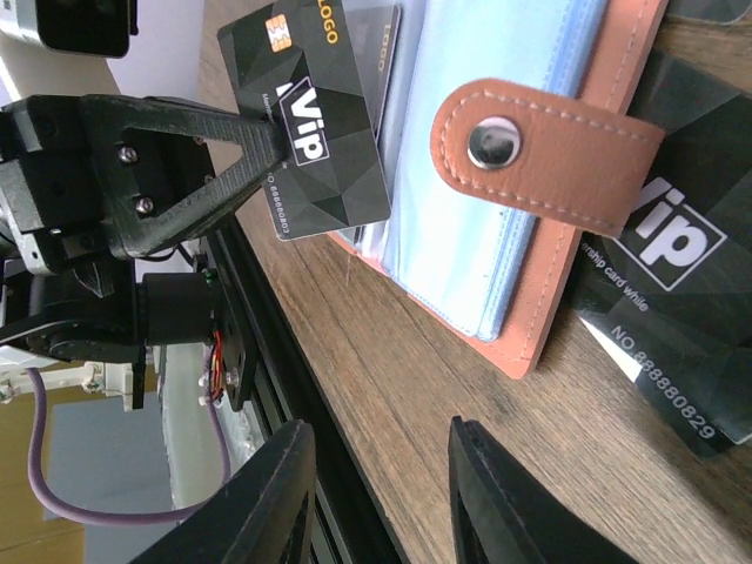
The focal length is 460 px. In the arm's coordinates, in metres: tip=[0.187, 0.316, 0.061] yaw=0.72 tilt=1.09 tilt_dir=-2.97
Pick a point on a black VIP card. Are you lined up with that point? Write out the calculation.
Black VIP card: pixel (662, 293)
Going straight down, the gripper lands at: (544, 416)
Gap right in the image ≈ 0.031 m
Gap up in the image ≈ 0.033 m
Image right, in the arm's axes = (cos(yaw), sin(yaw)) = (cos(0.72), sin(0.72)) = (0.752, 0.659)
Image up, in the arm's axes = (-sin(yaw), cos(yaw)) = (-0.659, 0.752)
Move = gap right × image right + gap up × image up = 0.031 × (0.752, 0.659) + 0.033 × (-0.659, 0.752) = (0.002, 0.045) m
New position = tip + move = (0.187, 0.316) + (0.002, 0.045) = (0.189, 0.361) m
Length of the move = √(0.002² + 0.045²) = 0.045 m
Lined up (within 0.02 m)? 0.045 ≥ 0.02, so no
